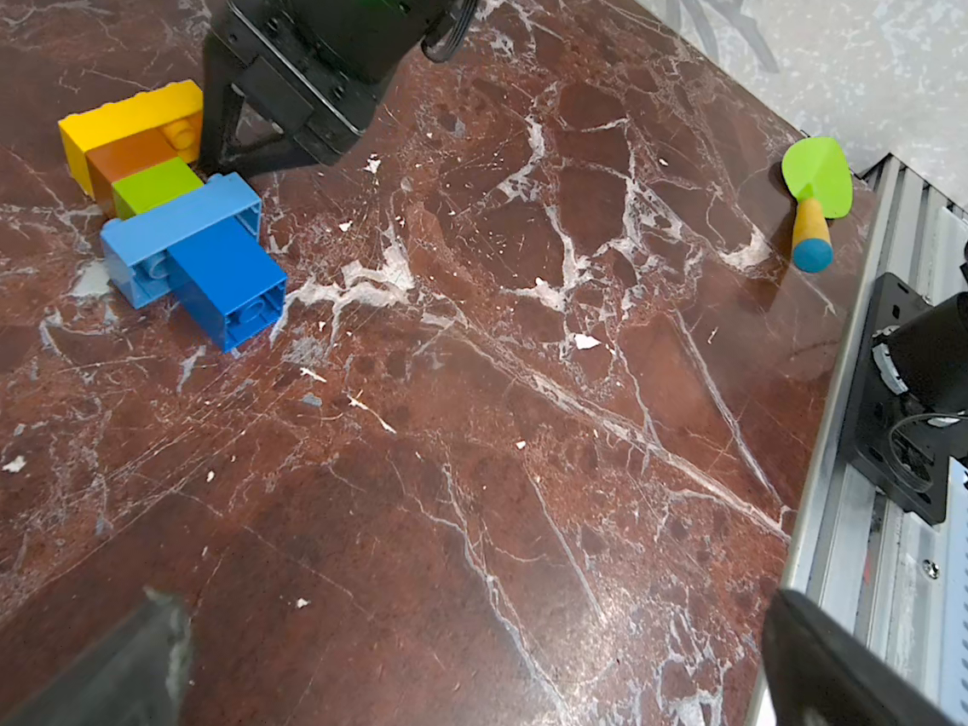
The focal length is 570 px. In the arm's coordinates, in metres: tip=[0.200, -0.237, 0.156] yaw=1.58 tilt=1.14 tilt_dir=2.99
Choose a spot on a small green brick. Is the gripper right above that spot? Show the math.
Small green brick: pixel (162, 181)
Spot straight below the gripper: (337, 694)
Gap right in the image: about -0.107 m
Gap up in the image: about 0.174 m
Image right, in the arm's axes = (cos(yaw), sin(yaw)) = (cos(1.58), sin(1.58)) = (-0.009, 1.000)
Image up, in the arm's axes = (-sin(yaw), cos(yaw)) = (-1.000, -0.009)
Move = gap right * image right + gap up * image up = -0.107 * (-0.009, 1.000) + 0.174 * (-1.000, -0.009) = (-0.173, -0.109) m
New position = tip + move = (0.200, -0.237) + (-0.173, -0.109) = (0.027, -0.346) m
Length of the move = sqrt((-0.173)^2 + (-0.109)^2) = 0.204 m
Lined up (within 0.02 m)? 0.204 >= 0.02, so no
